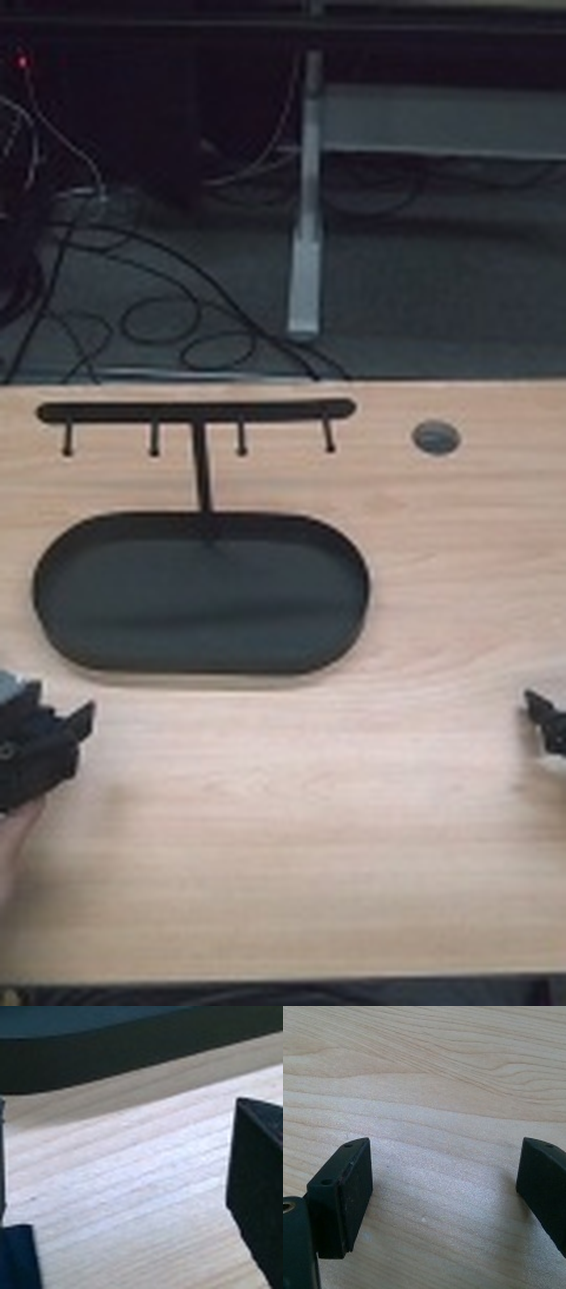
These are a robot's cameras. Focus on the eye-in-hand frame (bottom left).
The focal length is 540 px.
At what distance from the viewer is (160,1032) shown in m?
0.182

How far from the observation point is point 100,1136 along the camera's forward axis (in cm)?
18.1

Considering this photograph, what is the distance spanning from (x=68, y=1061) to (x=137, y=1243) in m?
0.062

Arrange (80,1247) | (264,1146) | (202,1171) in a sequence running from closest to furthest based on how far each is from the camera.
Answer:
(264,1146)
(80,1247)
(202,1171)

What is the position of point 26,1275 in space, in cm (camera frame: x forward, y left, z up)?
(14.9, 3.2, -3.5)

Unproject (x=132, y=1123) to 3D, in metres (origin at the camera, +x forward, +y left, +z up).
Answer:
(0.186, 0.004, 0.008)

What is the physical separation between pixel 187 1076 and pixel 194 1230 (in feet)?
0.197

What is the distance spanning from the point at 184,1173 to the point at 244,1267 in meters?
0.034

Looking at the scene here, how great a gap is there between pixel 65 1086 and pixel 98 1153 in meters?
0.028

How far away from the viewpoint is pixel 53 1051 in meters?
0.167

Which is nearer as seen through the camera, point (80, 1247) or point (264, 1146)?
point (264, 1146)

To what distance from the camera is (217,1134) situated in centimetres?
19.0

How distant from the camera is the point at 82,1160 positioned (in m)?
0.175

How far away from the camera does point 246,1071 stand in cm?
20.7

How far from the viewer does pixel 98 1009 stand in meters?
0.210

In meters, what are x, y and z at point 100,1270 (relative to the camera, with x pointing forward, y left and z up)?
(0.158, 0.012, -0.035)

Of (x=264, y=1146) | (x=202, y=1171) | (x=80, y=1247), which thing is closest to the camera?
(x=264, y=1146)

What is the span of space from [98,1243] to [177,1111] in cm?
5.7

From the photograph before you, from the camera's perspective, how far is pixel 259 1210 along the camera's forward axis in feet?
0.317

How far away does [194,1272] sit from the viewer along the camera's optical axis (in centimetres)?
16.3

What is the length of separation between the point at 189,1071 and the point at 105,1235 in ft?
0.237
